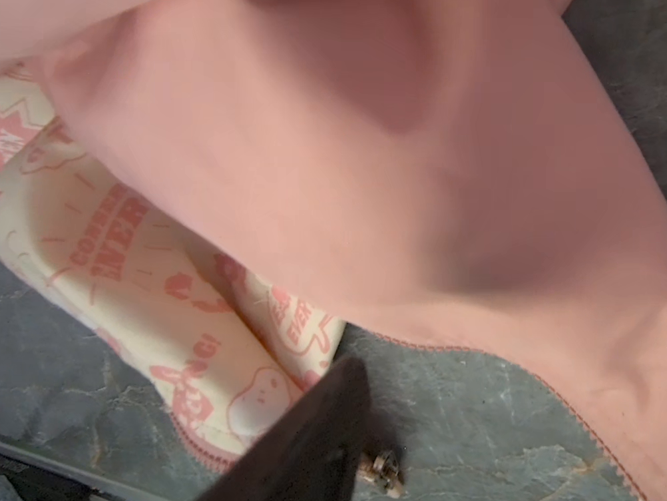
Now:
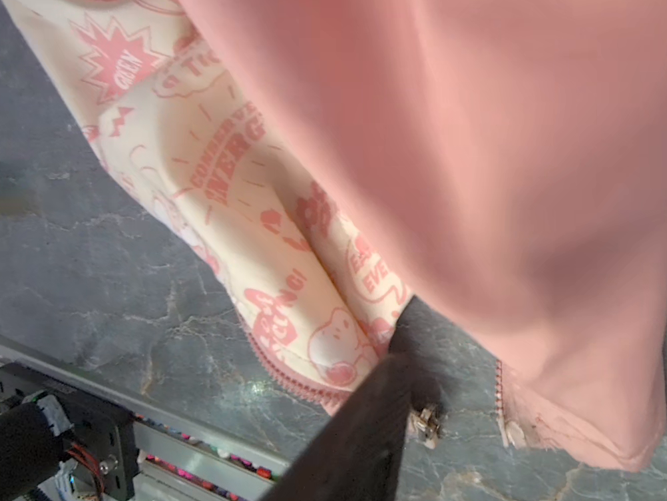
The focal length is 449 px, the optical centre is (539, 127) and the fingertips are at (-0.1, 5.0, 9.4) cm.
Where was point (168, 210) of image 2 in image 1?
[57, 292]
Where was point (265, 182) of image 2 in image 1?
[173, 245]
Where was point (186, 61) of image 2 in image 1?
[54, 130]
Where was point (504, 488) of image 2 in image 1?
out of view
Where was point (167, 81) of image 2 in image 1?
[32, 155]
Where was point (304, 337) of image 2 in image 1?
[221, 409]
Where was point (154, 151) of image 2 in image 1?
[25, 235]
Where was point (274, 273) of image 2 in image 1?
[178, 344]
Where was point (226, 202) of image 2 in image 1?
[119, 276]
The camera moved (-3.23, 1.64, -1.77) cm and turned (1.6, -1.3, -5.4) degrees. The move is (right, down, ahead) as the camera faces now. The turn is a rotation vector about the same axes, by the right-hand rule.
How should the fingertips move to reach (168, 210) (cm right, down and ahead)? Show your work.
In image 1: (57, 292)
Lens distortion: small
With the camera's turn undone = (57, 292) rotated by (-1.6, 1.3, 5.4) degrees = (61, 257)
Shift in x = 61 − 168 = -107 px
Pixels from centre = 61 − 539 = -478 px
Depth = (focal length × move right − pixels from centre × move ahead) / shift = (449 × (-3.23) − (-478) × (-1.77)) / (-107) = (-1450.27 − 846.06) / (-107) = -2296.33 / (-107) = 21.5 cm
Right of the camera ≈ -17.8 cm
Down from the camera ≈ 3.7 cm
From the fingertips = (right, down, depth) − fingertips = (-17.8, 3.7, 21.5) − (-0.1, 5.0, 9.4) = (-17.7, -1.3, 12.1) cm
Between the fingers? no
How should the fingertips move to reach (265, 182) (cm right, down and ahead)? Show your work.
In image 1: (173, 245)
Lens distortion: small
With the camera's turn undone = (173, 245) rotated by (-1.6, 1.3, 5.4) degrees = (177, 222)
Shift in x = 177 − 265 = -88 px
Pixels from centre = 177 − 539 = -362 px
Depth = (focal length × move right − pixels from centre × move ahead) / shift = (449 × (-3.23) − (-362) × (-1.77)) / (-88) = (-1450.27 − 640.74) / (-88) = -2091.01 / (-88) = 23.8 cm
Right of the camera = (x − centre x) × depth / focal length = (265 − 539) × 23.8 / 449 = -14.5 cm
Down from the camera = (y − centre y) × depth / focal length = (182 − 127) × 23.8 / 449 = 2.9 cm
From the fingertips = (right, down, depth) − fingertips = (-14.5, 2.9, 23.8) − (-0.1, 5.0, 9.4) = (-14.4, -2.1, 14.4) cm
Between the fingers? no
